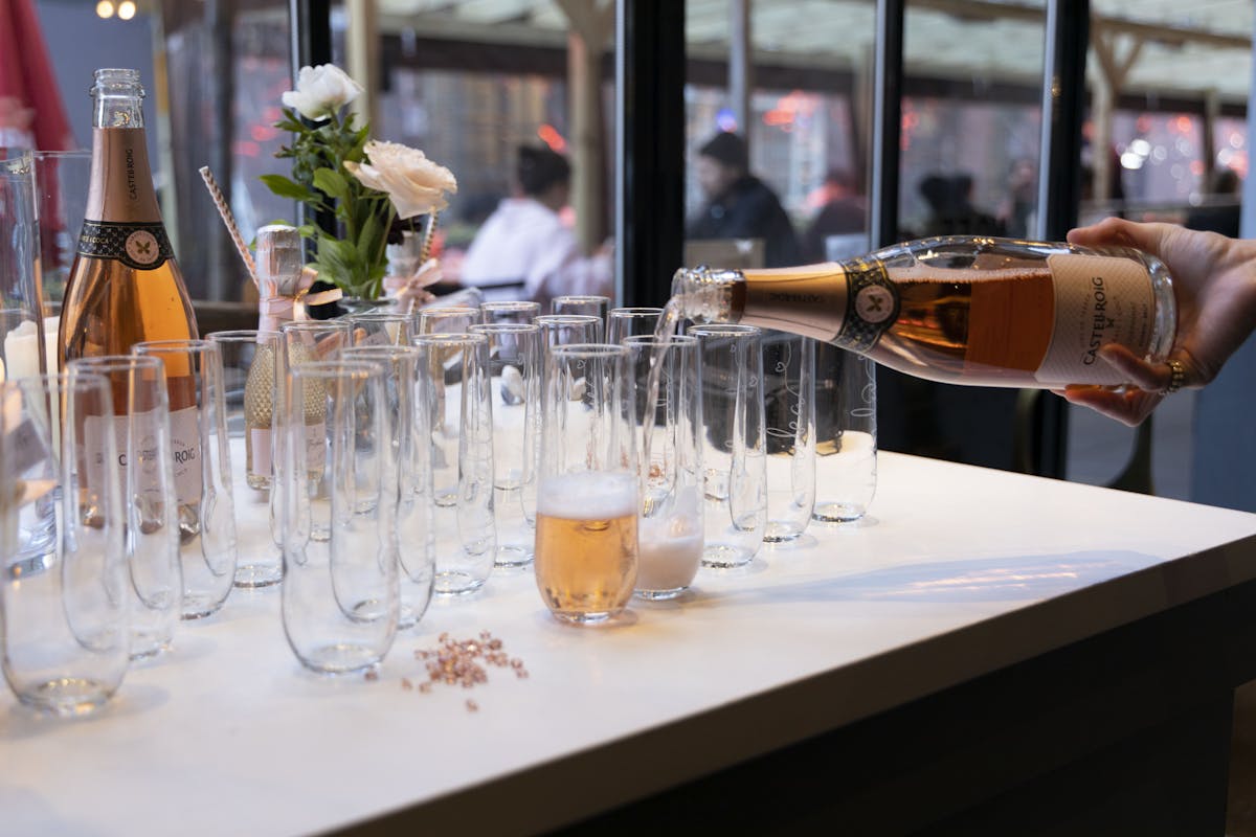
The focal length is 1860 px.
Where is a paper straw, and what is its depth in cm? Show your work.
Position in the image: (230, 222)
Edge pixels: (202, 165), (259, 289)
Span in the image = √((259 − 202)² + (289 − 165)²) = 136 px
True span ≈ 8.8 cm
Depth = focal length × true span / span in the image = 1860 × 8.8 / 136 = 120.4 cm
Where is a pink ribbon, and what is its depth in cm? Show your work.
Position in the image: (291, 303)
Edge pixels: (258, 318), (338, 288)
Span in the image = √((338 − 258)² + (318 − 288)²) = 85 px
True span ≈ 5.5 cm
Depth = focal length × true span / span in the image = 1860 × 5.5 / 85 = 120.4 cm
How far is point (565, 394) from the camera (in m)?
0.988
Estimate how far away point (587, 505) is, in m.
0.956
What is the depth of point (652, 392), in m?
1.005
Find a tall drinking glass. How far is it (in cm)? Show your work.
Position in the image: (340, 518)
Edge pixels: (340, 363), (340, 672)
Span in the image = 672 − 363 = 309 px
True span ≈ 14.8 cm
Depth = focal length × true span / span in the image = 1860 × 14.8 / 309 = 89.1 cm
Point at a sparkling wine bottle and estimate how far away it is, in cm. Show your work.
Position in the image: (959, 308)
Edge pixels: (672, 296), (1173, 315)
Span in the image = √((1173 − 672)² + (315 − 296)²) = 501 px
True span ≈ 28.6 cm
Depth = focal length × true span / span in the image = 1860 × 28.6 / 501 = 106.2 cm
